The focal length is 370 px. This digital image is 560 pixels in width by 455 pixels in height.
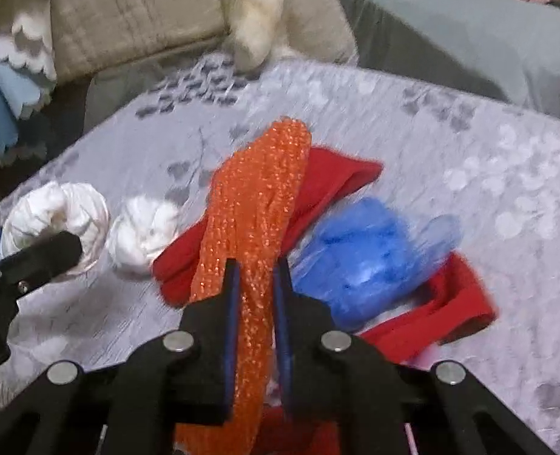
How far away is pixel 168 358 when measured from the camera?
0.076 meters

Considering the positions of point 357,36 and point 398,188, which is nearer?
point 398,188

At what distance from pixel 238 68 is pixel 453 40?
17.96 inches

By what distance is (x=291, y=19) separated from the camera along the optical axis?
0.524 metres

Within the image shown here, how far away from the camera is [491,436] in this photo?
5.8 centimetres

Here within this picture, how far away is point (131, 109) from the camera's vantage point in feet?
1.422

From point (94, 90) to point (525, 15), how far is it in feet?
6.134

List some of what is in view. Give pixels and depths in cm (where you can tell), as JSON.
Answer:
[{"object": "red cloth", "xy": [333, 177], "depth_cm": 27.9}, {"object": "orange foam net sleeve", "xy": [254, 219]}, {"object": "crumpled blue plastic bag", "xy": [360, 256], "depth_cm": 20.6}]

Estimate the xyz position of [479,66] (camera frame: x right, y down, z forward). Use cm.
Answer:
(35.8, -27.0, 54.4)

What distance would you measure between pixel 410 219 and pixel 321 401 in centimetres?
22.0

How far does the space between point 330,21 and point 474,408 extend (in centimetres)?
61.7

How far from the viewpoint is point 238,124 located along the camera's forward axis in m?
0.379

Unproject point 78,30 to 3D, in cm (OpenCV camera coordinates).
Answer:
(-30.1, -28.8, 44.0)

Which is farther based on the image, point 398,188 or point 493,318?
point 398,188

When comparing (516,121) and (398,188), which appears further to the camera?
(516,121)

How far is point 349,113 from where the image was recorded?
0.370 m

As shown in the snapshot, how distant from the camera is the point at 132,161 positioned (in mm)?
358

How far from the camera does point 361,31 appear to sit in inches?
39.19
